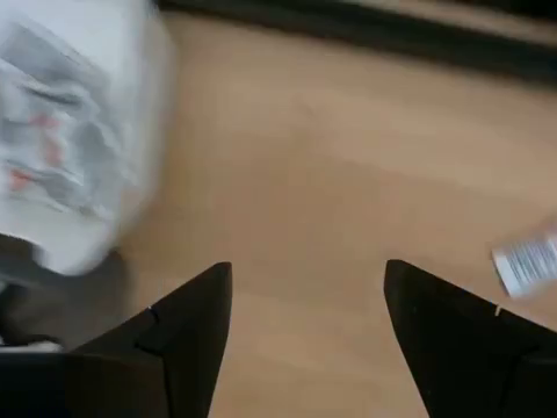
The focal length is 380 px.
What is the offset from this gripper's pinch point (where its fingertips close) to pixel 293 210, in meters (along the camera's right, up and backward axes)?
(0.000, 0.018, -0.120)

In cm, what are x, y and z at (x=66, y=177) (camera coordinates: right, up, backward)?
(-12.4, 1.9, -21.5)

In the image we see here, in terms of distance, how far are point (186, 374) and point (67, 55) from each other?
21.4 cm

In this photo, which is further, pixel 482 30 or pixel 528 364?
pixel 482 30

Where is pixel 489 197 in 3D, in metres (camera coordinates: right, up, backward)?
(0.126, 0.007, -0.226)

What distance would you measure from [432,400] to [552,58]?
0.206 metres

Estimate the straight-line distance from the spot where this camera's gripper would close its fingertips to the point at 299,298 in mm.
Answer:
136

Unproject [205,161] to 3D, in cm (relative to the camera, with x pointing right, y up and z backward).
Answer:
(-4.4, 2.8, -22.6)

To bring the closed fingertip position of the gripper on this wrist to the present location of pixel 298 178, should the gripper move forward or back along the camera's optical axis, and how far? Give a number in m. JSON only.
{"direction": "forward", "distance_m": 0.116}

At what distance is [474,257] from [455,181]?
0.049 m

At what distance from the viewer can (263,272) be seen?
9.31 inches

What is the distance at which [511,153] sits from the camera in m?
0.221

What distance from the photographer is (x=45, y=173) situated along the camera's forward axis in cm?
21.6

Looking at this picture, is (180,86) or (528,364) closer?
(528,364)

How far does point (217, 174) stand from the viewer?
22.7cm

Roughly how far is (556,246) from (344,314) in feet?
0.443

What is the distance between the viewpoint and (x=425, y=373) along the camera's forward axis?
0.274 ft

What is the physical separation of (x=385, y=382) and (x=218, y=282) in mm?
207

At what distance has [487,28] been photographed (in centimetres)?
20.5

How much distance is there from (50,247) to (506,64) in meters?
0.246

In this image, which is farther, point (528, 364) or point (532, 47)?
point (532, 47)

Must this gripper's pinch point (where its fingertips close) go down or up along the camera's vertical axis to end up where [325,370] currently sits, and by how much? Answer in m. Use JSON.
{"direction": "down", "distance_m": 0.088}

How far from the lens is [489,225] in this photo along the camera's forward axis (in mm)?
229

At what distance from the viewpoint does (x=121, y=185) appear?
0.219 m

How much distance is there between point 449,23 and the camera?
0.670ft
